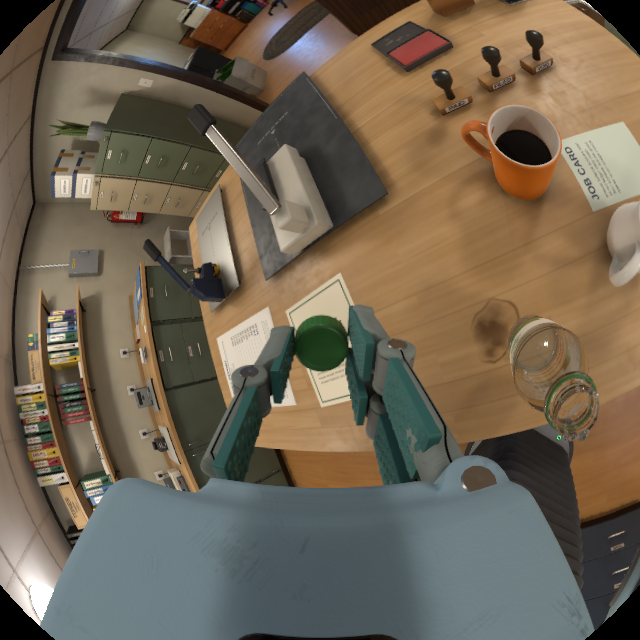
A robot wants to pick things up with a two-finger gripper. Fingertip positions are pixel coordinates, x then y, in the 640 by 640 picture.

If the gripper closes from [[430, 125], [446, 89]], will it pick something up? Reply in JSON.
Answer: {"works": false, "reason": "finger_hits_object"}

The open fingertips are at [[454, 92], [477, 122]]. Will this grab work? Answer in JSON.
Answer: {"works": false, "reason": "finger_hits_object"}

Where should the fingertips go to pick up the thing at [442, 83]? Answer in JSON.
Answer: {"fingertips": [[429, 91], [464, 83]]}

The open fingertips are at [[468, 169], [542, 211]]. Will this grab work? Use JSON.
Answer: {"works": false, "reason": "slips"}

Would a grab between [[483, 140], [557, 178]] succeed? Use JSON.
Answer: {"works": true}

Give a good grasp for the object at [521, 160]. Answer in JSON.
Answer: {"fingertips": [[488, 159], [556, 178]]}

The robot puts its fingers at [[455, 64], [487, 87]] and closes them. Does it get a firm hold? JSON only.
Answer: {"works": false, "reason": "misses"}

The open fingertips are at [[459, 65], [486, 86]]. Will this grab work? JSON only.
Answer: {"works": false, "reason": "misses"}

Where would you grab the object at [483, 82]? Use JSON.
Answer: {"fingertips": [[478, 66], [508, 61]]}

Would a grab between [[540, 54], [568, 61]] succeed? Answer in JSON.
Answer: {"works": false, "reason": "finger_hits_object"}

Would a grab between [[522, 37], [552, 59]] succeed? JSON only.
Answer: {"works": true}

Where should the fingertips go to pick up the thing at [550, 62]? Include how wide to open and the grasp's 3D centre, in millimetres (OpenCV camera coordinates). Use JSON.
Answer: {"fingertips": [[525, 51], [545, 45]], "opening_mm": 45, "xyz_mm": [296, -372, 89]}

